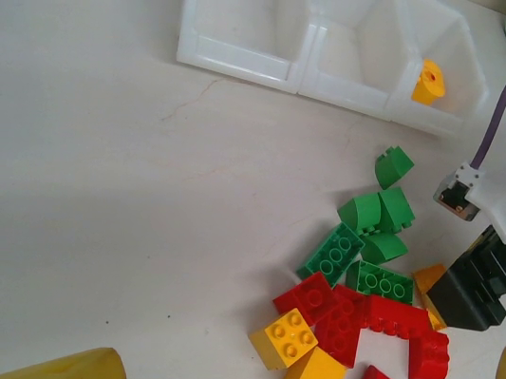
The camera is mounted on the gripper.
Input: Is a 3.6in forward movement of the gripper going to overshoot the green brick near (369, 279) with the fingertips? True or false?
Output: False.
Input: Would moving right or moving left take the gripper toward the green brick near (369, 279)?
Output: right
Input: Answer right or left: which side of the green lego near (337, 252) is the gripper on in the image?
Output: left
